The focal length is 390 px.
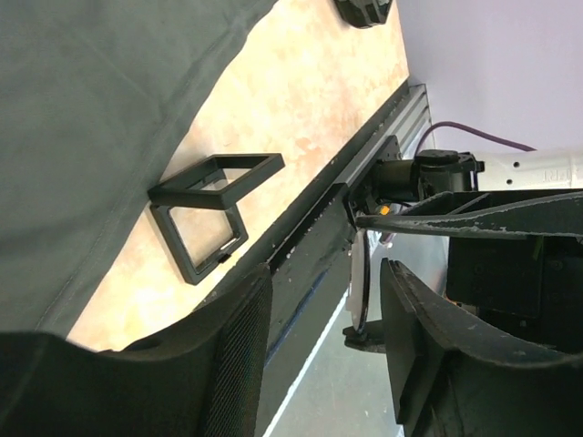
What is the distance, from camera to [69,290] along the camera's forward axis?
0.793ft

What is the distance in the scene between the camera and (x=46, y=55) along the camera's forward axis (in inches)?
9.10

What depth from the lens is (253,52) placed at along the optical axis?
0.369 metres

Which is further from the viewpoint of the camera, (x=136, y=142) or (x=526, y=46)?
(x=526, y=46)

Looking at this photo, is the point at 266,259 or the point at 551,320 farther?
the point at 266,259

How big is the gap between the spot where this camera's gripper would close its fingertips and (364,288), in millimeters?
35

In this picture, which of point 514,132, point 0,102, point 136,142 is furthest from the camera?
point 514,132

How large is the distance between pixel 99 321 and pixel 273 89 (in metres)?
0.256

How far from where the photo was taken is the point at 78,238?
9.69 inches

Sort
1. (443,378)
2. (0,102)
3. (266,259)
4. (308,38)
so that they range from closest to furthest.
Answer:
(443,378)
(0,102)
(266,259)
(308,38)

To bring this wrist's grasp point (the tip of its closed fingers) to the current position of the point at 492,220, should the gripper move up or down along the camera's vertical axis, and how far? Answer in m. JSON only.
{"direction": "up", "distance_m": 0.018}

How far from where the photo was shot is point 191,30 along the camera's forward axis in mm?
309

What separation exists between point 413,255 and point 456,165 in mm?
300

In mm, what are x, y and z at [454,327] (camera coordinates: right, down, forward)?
(35, 23, 81)

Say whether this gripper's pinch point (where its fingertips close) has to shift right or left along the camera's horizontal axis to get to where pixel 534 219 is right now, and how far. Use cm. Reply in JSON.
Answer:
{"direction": "right", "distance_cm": 8.3}

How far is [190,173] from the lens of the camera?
0.991 ft

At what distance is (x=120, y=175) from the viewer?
267 millimetres

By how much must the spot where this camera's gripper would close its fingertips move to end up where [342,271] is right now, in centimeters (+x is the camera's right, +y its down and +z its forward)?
(5.2, 4.9, 35.4)

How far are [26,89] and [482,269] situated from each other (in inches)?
10.25

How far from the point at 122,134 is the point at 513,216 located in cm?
23.7

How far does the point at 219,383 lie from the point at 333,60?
0.476 meters

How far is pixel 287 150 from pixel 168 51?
6.17 inches

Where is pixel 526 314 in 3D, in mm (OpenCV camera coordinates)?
(112, 46, 176)

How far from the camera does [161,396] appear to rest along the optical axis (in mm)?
53

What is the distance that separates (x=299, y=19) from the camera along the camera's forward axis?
1.394ft

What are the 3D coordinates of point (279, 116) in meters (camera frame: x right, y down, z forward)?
(-0.011, -0.104, 0.402)

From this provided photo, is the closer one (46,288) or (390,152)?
(46,288)
